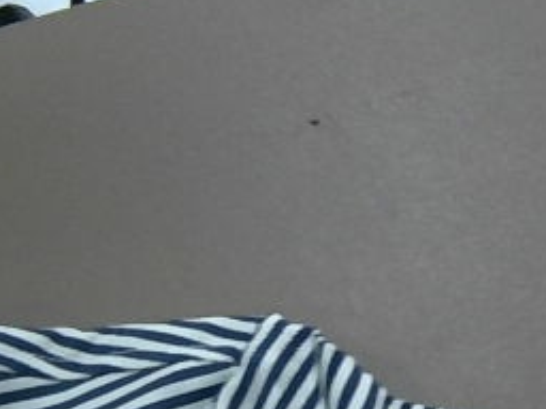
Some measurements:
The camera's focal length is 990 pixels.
Now determine: the surface at <278, 367> or the surface at <404, 39>, which is farther from the camera?
Answer: the surface at <404, 39>
Distance of the surface at <521, 94> from the lens?
Answer: 12.1 inches
Do you think the surface at <487, 54> or the surface at <271, 324> is closer to the camera?
Answer: the surface at <271, 324>
